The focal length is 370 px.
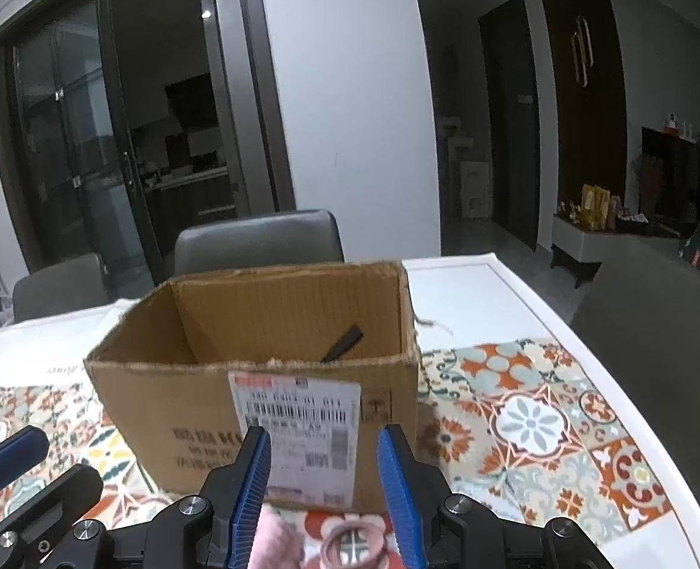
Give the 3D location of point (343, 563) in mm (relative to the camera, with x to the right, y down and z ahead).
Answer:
(-1, 196, 205)

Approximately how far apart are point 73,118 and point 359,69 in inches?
53.33

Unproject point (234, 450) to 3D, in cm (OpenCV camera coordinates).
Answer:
(-7.7, 10.9, 21.7)

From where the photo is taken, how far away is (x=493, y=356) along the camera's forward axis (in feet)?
1.354

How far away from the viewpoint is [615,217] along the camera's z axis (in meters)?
1.944

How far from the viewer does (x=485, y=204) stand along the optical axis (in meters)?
3.385

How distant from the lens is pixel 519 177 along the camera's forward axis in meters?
2.813

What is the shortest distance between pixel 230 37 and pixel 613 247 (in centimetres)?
240.0

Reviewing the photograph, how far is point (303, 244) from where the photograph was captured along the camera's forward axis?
2.350ft

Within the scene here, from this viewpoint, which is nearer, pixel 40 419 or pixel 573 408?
pixel 573 408

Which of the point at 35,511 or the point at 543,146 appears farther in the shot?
the point at 543,146

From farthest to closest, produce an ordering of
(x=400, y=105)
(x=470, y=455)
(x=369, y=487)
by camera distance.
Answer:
(x=400, y=105), (x=470, y=455), (x=369, y=487)

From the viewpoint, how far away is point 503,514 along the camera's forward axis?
0.227 m

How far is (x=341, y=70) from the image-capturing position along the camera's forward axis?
1.234 meters

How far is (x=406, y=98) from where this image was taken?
128.7 cm

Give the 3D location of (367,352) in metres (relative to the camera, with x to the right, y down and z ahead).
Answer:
(0.017, 0.064, 0.339)

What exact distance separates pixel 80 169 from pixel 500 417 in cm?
196.2

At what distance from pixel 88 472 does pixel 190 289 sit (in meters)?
0.257

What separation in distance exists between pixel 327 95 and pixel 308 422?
1.349m

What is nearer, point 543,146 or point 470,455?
point 470,455

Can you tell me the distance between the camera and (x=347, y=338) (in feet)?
0.844

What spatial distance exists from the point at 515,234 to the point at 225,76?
263.8cm

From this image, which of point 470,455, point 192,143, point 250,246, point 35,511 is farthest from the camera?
point 192,143
